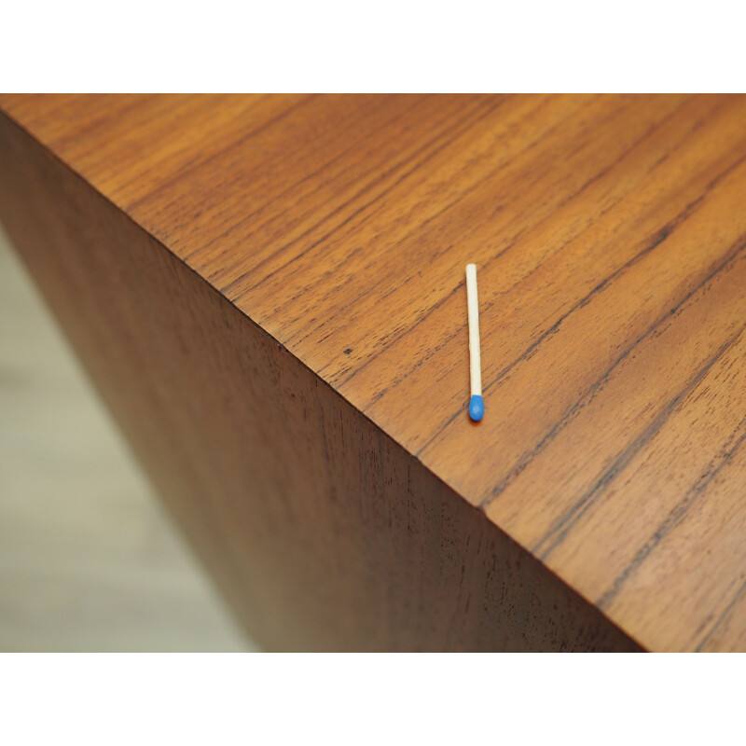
Q: The spot at (559, 468) is how far from the camera? I need it in meters.
A: Approximately 0.230 m.
Q: how far away is the matchstick located at (474, 344) from the camera in this shot
I need it in meters.
A: Approximately 0.248 m.
Q: Please tell me the depth of the spot at (435, 210) as seen from the camera. I need it in meters.
A: Approximately 0.282 m.
Q: Compute the depth of the spot at (739, 568) in camera coordinates. I need it in meters.
A: Approximately 0.218 m.
